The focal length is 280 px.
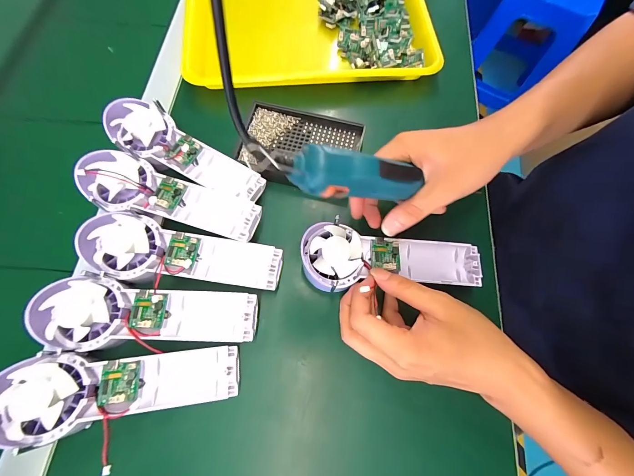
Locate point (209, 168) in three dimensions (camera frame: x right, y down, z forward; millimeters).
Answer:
(-115, -75, 299)

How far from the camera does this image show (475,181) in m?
0.231

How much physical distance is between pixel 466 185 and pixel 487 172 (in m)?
0.019

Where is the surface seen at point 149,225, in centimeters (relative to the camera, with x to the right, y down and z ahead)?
(-16.5, -1.3, 27.3)

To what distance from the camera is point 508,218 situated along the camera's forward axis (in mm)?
343

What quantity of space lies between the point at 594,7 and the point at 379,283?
1.235 m

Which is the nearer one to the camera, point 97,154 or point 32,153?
point 97,154

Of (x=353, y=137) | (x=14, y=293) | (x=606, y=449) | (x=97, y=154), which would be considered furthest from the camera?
(x=14, y=293)

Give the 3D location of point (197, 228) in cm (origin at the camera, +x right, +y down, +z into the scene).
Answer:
(-11.6, -0.9, 26.8)

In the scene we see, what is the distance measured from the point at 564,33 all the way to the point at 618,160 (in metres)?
1.001

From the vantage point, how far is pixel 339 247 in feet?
0.849

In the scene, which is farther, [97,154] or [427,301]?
[97,154]

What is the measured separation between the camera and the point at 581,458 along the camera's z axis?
212 millimetres

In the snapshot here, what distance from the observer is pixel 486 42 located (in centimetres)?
102.2

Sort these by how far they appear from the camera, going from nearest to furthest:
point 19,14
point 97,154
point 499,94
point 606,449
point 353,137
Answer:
point 606,449 → point 97,154 → point 353,137 → point 19,14 → point 499,94

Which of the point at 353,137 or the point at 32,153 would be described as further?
the point at 32,153

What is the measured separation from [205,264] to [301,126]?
19.6 cm

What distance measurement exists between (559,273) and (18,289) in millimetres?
1271

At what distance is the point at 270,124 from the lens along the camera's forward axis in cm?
33.3

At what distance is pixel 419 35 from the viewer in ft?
1.259

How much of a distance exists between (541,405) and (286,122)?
1.181 feet

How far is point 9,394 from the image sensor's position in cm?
20.4

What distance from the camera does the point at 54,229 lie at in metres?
0.897
